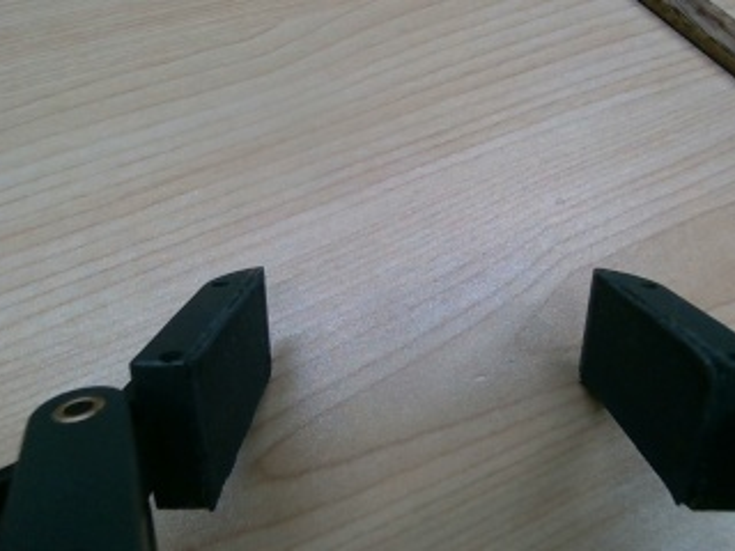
Measured point to point, the surface at (267, 487) and the surface at (272, 361) are 2.5 cm apart.
The picture puts the surface at (182, 79) at a depth of 15.3 cm.
Looking through the camera, the surface at (687, 21) is about 15.7 cm away.
The surface at (267, 487) lies at roughly 9.6 cm from the camera.
The surface at (439, 435) sits 10.0 cm from the camera.
In this image, the depth of the surface at (272, 361) is roughly 10.6 cm.
